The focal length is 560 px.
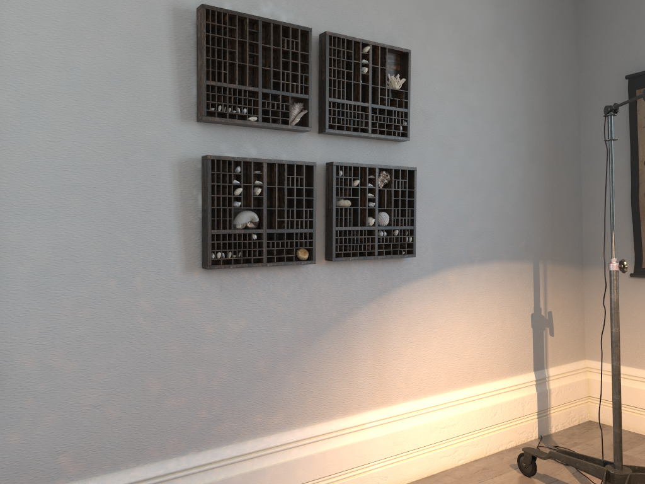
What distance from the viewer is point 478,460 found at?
9.17ft

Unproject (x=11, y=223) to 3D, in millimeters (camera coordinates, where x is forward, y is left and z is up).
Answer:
(1732, 964, 46)

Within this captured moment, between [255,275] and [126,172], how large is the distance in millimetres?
617

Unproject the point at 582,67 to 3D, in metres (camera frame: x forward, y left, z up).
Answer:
(3.41, -1.58, 1.04)

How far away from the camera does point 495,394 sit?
292cm

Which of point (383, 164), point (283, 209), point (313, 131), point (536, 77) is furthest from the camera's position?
point (536, 77)

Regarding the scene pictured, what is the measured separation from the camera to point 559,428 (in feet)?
10.5

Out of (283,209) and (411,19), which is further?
(411,19)

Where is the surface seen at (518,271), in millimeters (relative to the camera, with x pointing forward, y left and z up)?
(3081, -1082, -185)

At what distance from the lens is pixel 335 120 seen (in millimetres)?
2347

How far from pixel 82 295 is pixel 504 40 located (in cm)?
250

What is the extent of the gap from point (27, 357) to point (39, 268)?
28 cm

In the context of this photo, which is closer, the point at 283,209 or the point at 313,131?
the point at 283,209

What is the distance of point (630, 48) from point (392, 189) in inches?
70.8

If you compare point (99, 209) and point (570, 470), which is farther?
point (570, 470)

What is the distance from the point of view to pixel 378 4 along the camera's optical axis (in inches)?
101

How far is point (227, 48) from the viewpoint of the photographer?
2064mm

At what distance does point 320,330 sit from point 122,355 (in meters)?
0.81

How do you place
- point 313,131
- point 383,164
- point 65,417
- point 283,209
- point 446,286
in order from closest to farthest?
1. point 65,417
2. point 283,209
3. point 313,131
4. point 383,164
5. point 446,286

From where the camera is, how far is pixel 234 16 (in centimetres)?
209

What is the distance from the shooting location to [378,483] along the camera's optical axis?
246 cm

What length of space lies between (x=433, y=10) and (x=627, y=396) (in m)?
2.38

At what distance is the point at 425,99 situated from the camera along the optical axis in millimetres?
2709
